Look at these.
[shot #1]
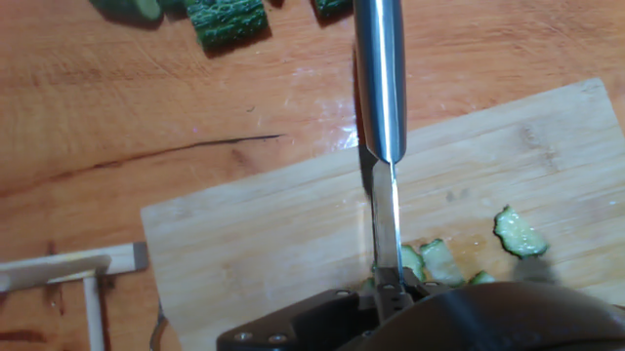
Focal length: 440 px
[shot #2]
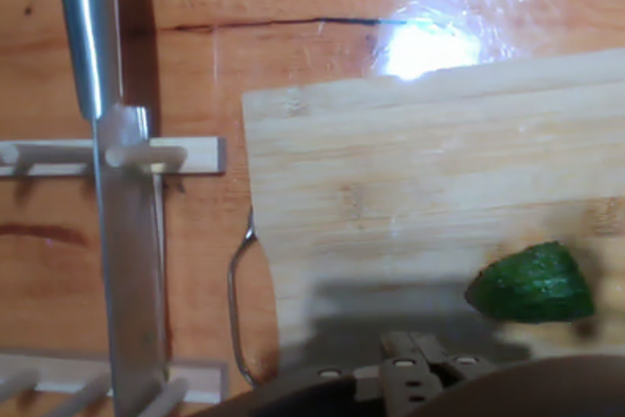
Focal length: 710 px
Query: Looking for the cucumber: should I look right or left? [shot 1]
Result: right
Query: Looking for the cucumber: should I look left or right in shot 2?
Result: right
